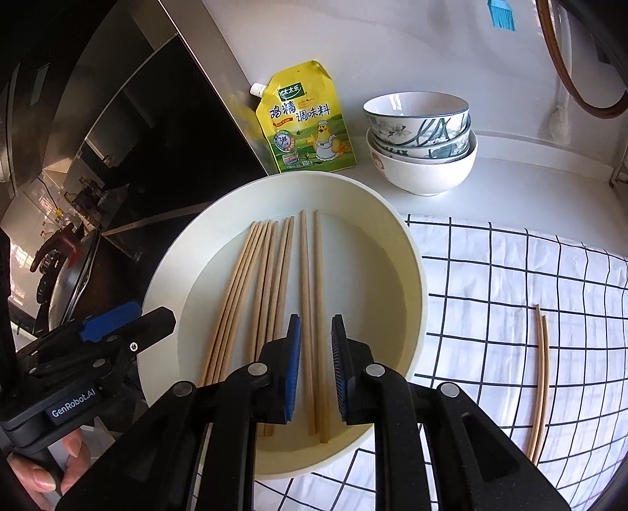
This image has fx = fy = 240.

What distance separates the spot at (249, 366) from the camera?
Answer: roughly 7.8 cm
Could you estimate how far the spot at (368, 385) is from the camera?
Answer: roughly 7.3 cm
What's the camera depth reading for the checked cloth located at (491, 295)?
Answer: roughly 19.1 cm
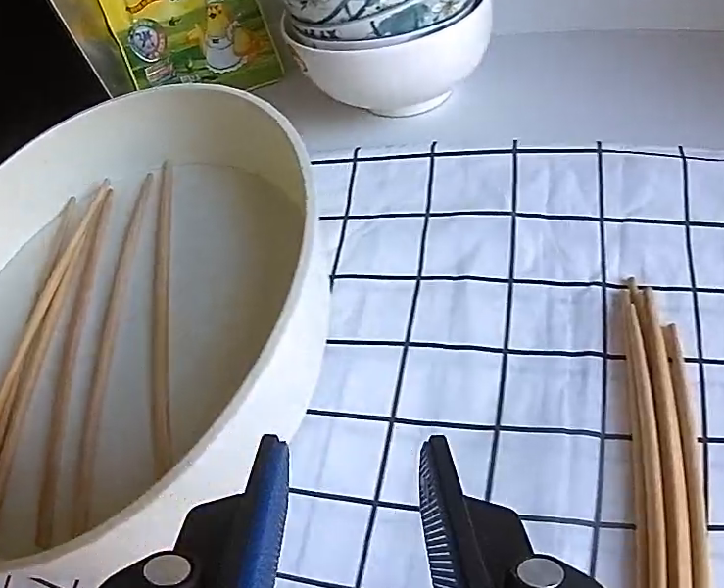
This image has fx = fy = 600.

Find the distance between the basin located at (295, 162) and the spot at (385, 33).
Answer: roughly 10.4 cm
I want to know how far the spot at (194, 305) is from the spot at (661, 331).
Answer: roughly 23.1 cm
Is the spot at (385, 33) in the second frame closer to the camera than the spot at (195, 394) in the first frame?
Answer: no
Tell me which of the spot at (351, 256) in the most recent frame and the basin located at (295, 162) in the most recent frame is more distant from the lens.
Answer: the spot at (351, 256) in the most recent frame
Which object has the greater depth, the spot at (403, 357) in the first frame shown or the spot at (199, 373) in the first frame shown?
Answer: the spot at (199, 373) in the first frame shown
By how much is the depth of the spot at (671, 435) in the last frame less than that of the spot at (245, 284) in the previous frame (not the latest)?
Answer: 3.7 cm
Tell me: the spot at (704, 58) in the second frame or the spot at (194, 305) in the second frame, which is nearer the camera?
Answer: the spot at (194, 305) in the second frame
